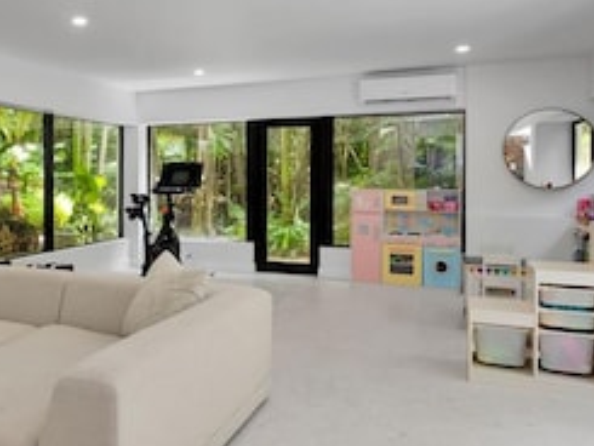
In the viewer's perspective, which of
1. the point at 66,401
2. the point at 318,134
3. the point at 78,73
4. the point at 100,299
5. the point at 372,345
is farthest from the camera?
the point at 318,134

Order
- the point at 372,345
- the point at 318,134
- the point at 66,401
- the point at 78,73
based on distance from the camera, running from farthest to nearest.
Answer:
1. the point at 318,134
2. the point at 78,73
3. the point at 372,345
4. the point at 66,401

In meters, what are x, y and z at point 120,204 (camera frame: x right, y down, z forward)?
(-2.51, -0.26, 7.62)

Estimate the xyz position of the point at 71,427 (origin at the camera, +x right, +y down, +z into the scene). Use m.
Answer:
(-0.70, 0.62, 1.68)

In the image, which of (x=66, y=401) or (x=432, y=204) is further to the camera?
(x=432, y=204)

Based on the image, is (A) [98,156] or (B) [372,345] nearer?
(B) [372,345]

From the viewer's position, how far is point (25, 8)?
358cm

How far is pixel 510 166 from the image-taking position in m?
6.73

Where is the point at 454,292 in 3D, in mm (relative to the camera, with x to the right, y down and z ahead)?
(1509, 697, 6796)

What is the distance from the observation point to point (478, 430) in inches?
122

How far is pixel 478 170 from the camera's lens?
22.3 feet

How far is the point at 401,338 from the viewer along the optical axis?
4707 millimetres

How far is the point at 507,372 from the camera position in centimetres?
386

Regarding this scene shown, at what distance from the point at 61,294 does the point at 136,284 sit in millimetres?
478

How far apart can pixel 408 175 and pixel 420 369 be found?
11.8ft

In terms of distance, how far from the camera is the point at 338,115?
7.06 m

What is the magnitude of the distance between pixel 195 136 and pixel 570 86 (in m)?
4.14

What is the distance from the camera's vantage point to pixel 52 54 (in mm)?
4976

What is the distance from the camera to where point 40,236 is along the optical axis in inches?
231

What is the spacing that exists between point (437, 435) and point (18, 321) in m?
2.25

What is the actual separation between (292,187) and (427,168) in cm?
156

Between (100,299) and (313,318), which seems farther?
(313,318)

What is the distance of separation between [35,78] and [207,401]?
14.4 ft
